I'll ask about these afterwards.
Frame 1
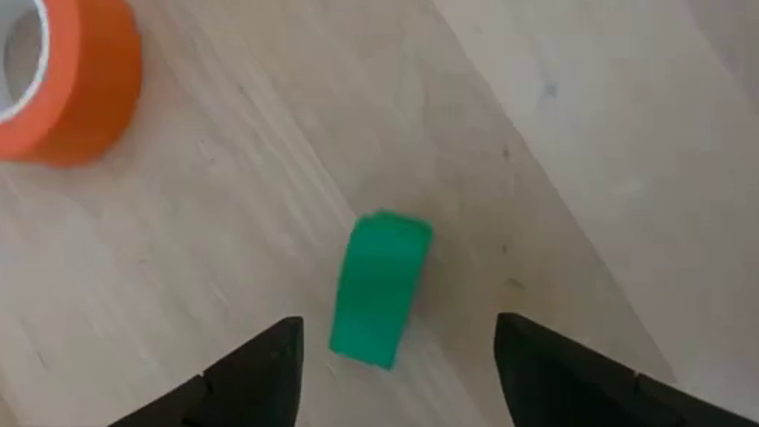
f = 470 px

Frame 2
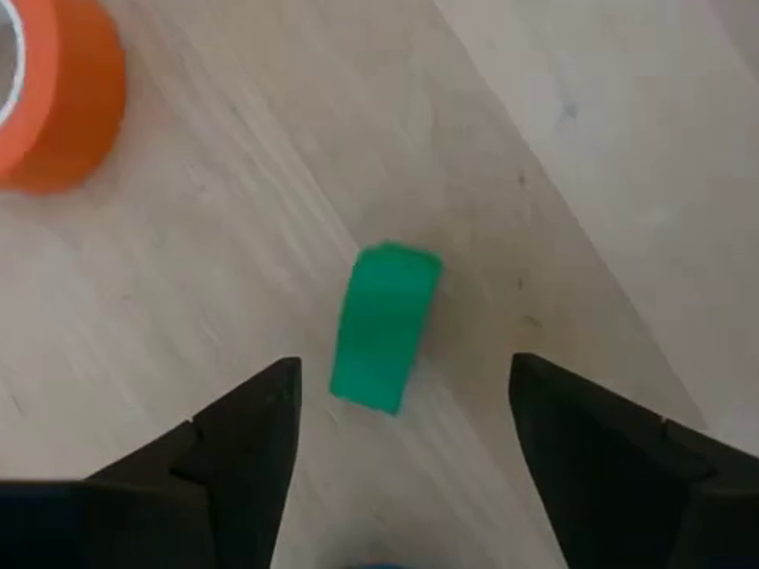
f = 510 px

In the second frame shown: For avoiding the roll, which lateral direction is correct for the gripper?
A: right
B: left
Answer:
A: right
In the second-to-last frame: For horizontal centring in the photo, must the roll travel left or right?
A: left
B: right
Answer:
B: right
